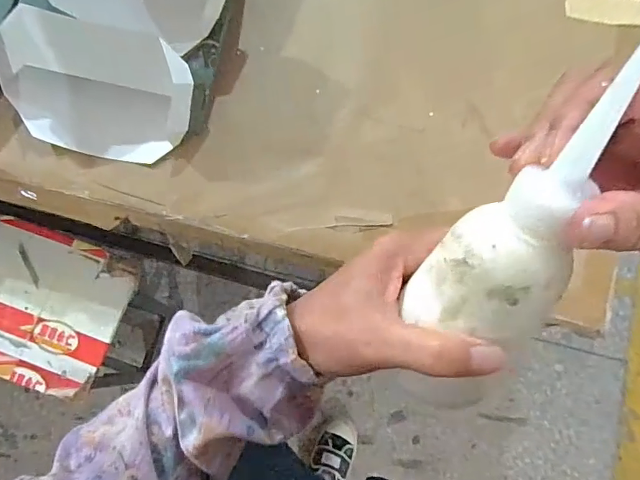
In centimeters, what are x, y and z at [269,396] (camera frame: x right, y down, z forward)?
(-2.8, 8.4, 24.7)

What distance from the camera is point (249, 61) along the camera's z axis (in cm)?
67.0

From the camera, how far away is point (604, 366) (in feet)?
4.350

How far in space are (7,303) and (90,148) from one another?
310 mm

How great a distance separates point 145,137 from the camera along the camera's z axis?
609mm

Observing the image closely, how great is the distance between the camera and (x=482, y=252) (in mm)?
195

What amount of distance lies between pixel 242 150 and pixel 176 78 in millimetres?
131

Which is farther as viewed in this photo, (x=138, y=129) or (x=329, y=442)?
(x=329, y=442)

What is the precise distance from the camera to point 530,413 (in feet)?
4.282

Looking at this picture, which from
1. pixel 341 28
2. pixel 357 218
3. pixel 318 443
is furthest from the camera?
pixel 318 443

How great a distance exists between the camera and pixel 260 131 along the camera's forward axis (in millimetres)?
662

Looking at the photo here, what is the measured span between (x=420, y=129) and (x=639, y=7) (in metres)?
0.358

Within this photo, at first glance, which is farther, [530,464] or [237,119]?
[530,464]

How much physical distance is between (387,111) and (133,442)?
53.4 cm

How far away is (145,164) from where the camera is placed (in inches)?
23.92

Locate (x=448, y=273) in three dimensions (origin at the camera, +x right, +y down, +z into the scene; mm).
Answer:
(53, 15, 207)

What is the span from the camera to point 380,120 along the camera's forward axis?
2.168 ft

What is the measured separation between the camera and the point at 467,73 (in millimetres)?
666

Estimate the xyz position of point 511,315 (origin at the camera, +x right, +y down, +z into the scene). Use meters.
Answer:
(0.076, 0.031, 0.198)

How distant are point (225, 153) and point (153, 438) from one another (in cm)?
44.7

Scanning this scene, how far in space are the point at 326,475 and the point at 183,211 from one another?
83.4 cm

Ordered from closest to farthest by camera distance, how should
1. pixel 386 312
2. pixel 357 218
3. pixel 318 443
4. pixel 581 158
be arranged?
1. pixel 581 158
2. pixel 386 312
3. pixel 357 218
4. pixel 318 443

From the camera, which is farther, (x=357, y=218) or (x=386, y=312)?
(x=357, y=218)
